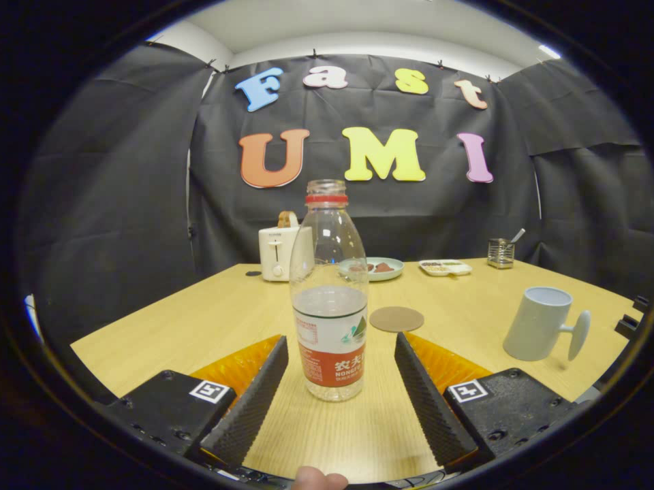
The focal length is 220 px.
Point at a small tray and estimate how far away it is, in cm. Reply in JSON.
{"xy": [445, 266], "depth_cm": 68.1}
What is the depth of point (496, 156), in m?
0.848
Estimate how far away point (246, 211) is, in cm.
85.8
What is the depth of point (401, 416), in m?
0.158
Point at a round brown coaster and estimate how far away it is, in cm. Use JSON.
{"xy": [393, 318], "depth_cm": 38.4}
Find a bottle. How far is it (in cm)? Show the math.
Position in the image: (326, 259)
Edges: (290, 290), (367, 290)
Size in pixels = 367 − 290 = 77 px
True size ≈ 5.8 cm
Distance from the camera = focal length × true size ÷ size in pixels = 220 × 5.8 ÷ 77 = 16.6 cm
